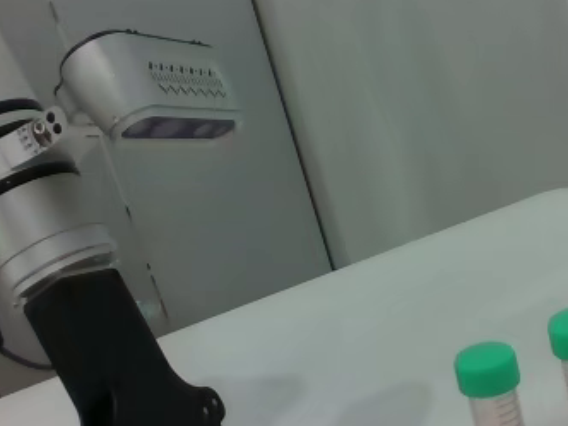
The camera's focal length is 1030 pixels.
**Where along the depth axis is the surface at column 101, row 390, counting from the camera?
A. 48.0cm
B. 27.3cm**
A. 48.0cm

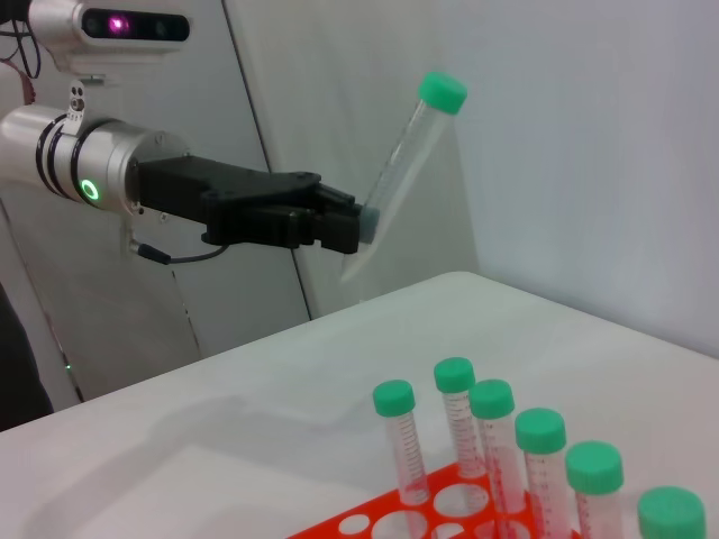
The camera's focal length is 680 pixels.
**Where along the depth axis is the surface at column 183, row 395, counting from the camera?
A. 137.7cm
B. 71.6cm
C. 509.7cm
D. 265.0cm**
B. 71.6cm

